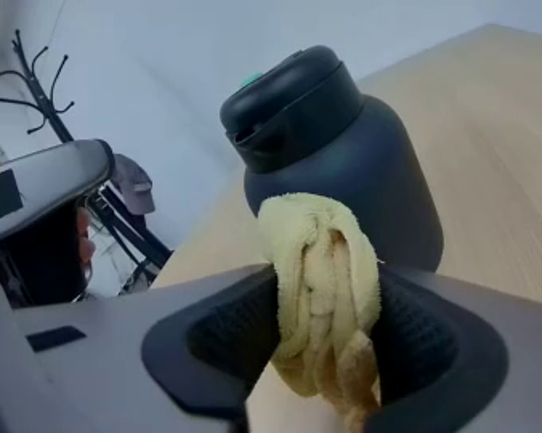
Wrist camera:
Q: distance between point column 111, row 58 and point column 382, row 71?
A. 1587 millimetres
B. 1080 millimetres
A
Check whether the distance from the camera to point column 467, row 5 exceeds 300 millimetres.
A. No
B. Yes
B
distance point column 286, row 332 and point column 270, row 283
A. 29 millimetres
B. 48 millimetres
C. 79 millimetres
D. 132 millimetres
A
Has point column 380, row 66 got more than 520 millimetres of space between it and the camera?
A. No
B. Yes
B
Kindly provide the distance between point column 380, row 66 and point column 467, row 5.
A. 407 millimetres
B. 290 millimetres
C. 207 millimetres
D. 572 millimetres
A
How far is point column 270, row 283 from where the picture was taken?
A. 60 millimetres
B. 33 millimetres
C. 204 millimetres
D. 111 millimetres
D
